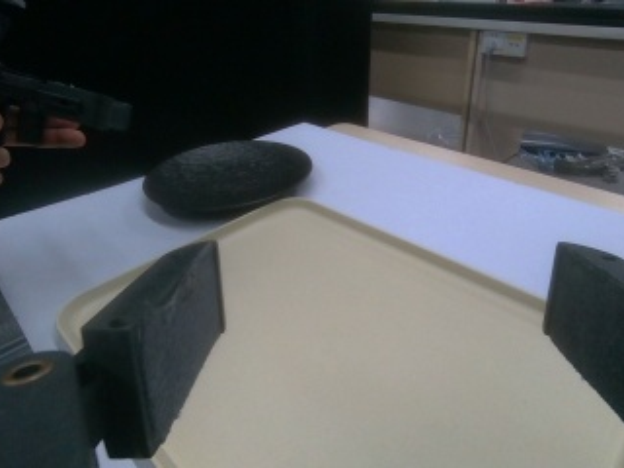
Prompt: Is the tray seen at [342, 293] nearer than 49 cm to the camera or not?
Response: yes

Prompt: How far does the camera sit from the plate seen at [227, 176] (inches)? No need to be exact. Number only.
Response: 22

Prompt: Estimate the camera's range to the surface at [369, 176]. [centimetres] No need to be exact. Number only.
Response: 56

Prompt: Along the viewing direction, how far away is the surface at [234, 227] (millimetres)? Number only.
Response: 455

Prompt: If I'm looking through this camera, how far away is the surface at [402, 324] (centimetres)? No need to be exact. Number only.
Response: 33

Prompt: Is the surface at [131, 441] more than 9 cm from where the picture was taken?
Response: no

